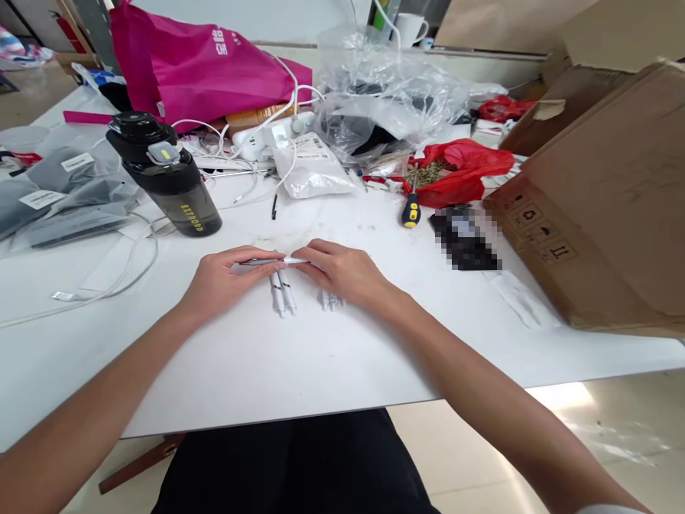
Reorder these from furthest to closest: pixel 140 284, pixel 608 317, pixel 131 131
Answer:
pixel 608 317
pixel 140 284
pixel 131 131

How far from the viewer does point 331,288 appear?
31.3cm

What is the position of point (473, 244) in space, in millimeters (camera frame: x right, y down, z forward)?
(240, -31, 486)

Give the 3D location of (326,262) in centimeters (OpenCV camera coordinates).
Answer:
(-2.2, 1.0, 29.6)

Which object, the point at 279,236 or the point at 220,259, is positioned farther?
the point at 279,236

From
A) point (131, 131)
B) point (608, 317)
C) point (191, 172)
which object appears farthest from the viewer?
point (608, 317)

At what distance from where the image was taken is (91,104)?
1.574ft

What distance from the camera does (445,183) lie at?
500 millimetres

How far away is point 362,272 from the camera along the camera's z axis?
12.32 inches

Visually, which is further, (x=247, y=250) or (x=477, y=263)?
(x=477, y=263)

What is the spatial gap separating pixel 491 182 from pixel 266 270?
2.103ft

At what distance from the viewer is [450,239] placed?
48.1 cm

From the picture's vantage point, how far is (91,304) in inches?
11.45

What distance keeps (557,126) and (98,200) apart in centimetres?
85.8

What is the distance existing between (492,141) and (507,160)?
0.431 m

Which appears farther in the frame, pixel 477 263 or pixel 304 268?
pixel 477 263

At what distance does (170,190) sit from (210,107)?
0.343 meters

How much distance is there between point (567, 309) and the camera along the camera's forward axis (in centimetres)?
42.8

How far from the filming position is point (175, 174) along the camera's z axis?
28.0 centimetres

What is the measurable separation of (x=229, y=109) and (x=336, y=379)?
2.343 ft

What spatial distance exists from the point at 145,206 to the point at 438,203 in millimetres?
585

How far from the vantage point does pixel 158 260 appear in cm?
34.9

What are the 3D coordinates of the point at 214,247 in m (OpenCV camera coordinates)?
(-0.220, -0.020, 0.384)
